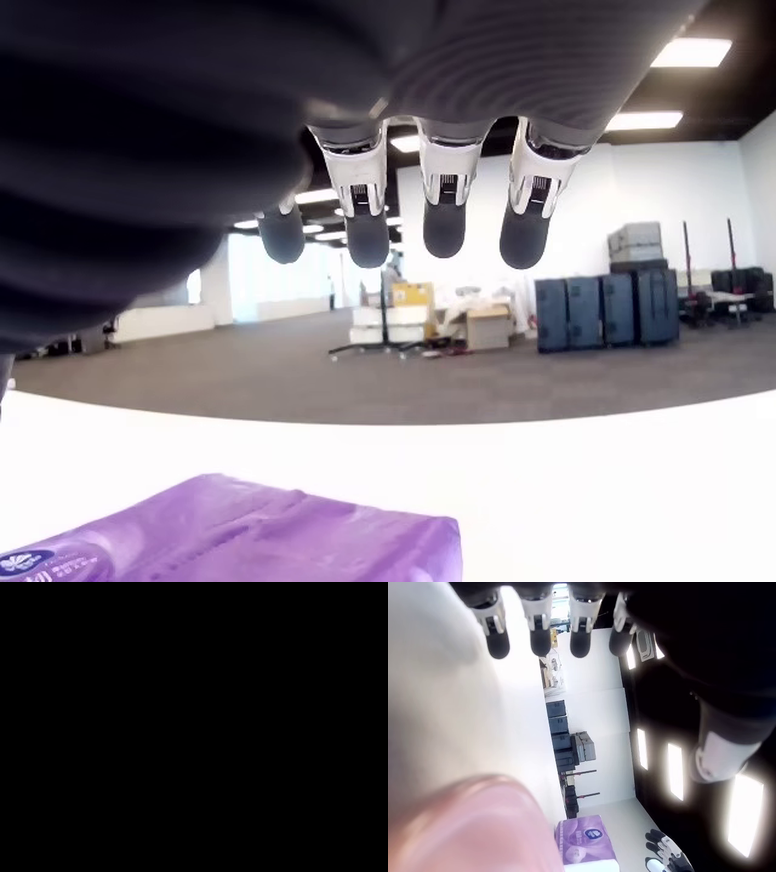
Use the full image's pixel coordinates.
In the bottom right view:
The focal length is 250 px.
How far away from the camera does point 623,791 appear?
3.58 metres

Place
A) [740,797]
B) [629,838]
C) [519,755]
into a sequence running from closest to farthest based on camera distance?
[519,755]
[740,797]
[629,838]

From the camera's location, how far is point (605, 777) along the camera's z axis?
3575 millimetres

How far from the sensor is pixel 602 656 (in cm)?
341.6

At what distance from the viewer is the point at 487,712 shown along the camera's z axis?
0.13 meters

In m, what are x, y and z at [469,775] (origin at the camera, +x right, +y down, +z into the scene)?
(-0.043, 0.017, 0.088)

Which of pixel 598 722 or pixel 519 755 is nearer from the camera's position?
pixel 519 755

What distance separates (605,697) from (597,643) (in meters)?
0.79

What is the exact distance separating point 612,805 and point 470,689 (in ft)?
11.82

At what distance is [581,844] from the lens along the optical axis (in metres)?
0.25

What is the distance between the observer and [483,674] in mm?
125

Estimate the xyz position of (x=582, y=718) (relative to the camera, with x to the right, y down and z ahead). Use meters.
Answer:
(0.025, -0.189, 3.517)

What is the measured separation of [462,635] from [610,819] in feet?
11.05

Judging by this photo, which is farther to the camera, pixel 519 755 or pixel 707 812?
pixel 707 812

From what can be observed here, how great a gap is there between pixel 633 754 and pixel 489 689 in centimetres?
346.0

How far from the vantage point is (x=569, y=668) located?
3.47m

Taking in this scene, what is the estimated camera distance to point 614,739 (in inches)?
138.40
